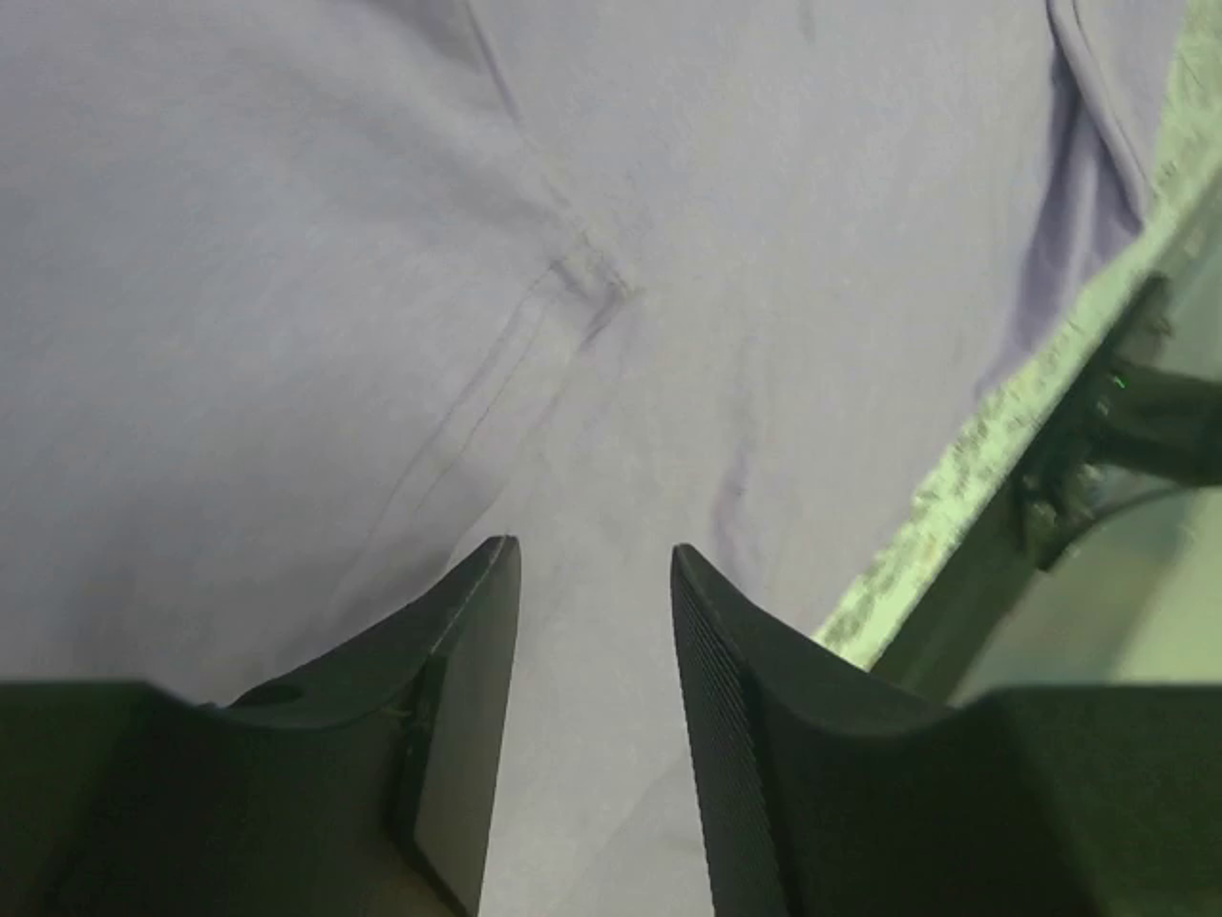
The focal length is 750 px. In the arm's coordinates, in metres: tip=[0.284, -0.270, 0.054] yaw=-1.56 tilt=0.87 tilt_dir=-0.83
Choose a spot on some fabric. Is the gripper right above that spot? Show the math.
Fabric: at (384, 285)
Spot straight below the gripper: (493, 506)
Offset right in the image: about -0.022 m
Offset up in the image: about 0.052 m
Image right, in the arm's axes = (cos(yaw), sin(yaw)) = (cos(-1.56), sin(-1.56)) = (0.011, -1.000)
Image up, in the arm's axes = (-sin(yaw), cos(yaw)) = (1.000, 0.011)
Move = offset right * image right + offset up * image up = -0.022 * (0.011, -1.000) + 0.052 * (1.000, 0.011) = (0.052, 0.023) m
New position = tip + move = (0.284, -0.270) + (0.052, 0.023) = (0.336, -0.247) m
Length of the move = sqrt(0.052^2 + 0.023^2) = 0.057 m
Lined up (within 0.02 m)? 0.057 >= 0.02, so no
